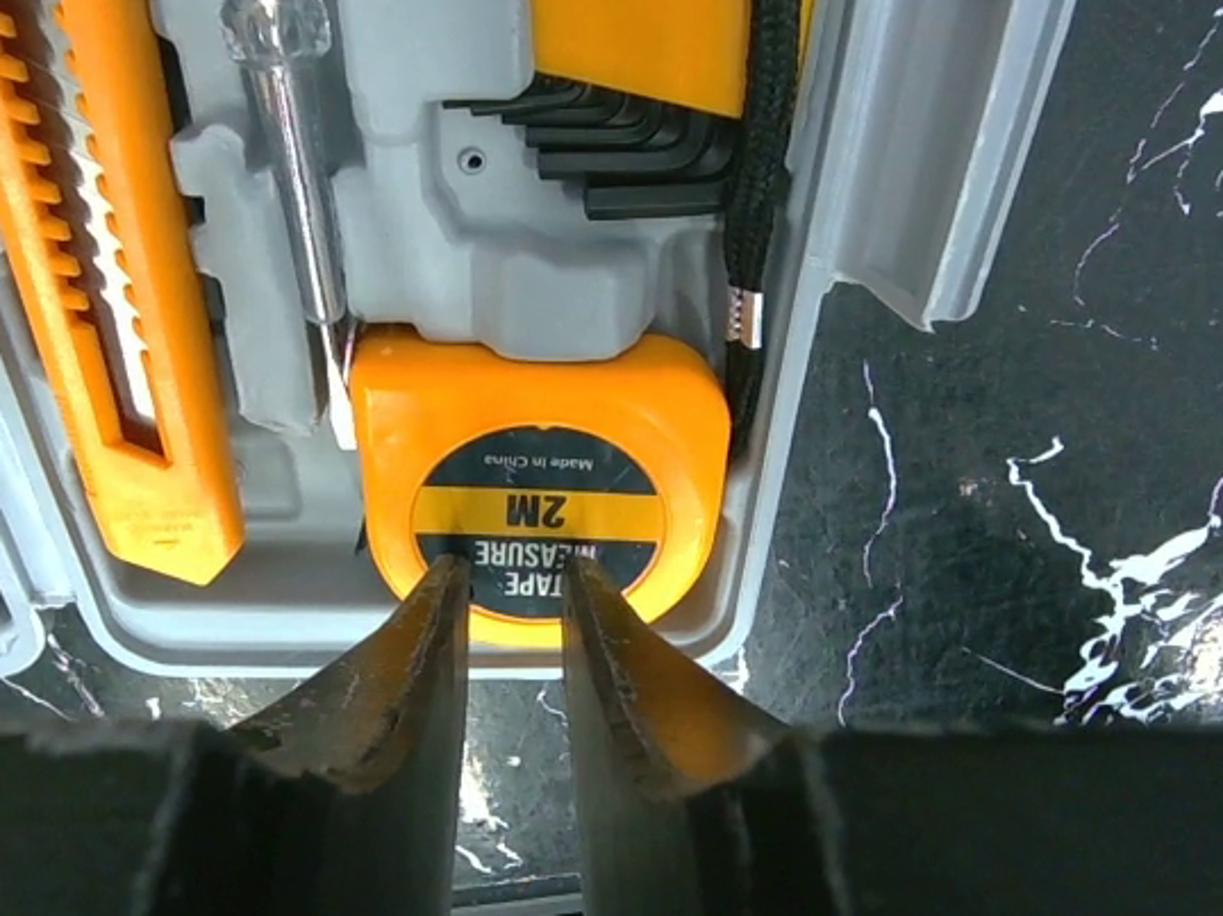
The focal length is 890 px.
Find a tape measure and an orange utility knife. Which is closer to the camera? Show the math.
Tape measure: at (510, 464), depth ≈ 14.2 cm
Orange utility knife: at (46, 37), depth ≈ 11.6 cm
Compare the depths: 11.6 < 14.2
Closer to the camera: orange utility knife
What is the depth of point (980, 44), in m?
0.099
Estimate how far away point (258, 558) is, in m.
0.166
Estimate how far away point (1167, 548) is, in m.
0.184
